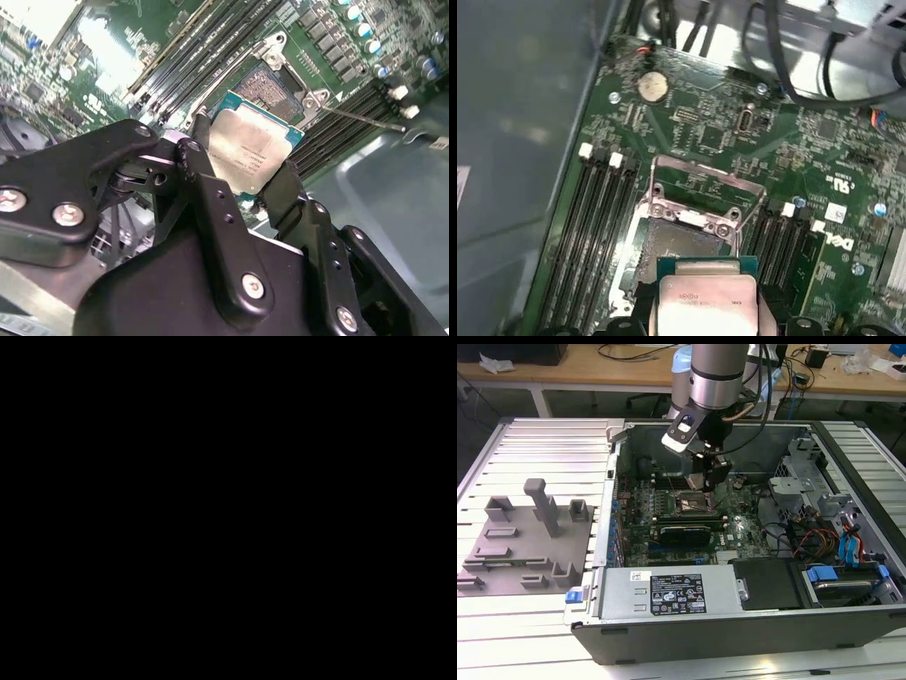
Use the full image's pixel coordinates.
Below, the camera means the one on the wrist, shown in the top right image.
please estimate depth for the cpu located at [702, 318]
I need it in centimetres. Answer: Roughly 14.0 cm.
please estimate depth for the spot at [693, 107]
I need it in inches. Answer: Close to 9.3 in.
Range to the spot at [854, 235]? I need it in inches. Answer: Approximately 9.2 in.
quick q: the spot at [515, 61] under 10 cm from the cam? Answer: no
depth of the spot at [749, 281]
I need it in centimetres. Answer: The depth is 14.3 cm.
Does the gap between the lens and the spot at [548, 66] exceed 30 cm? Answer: no
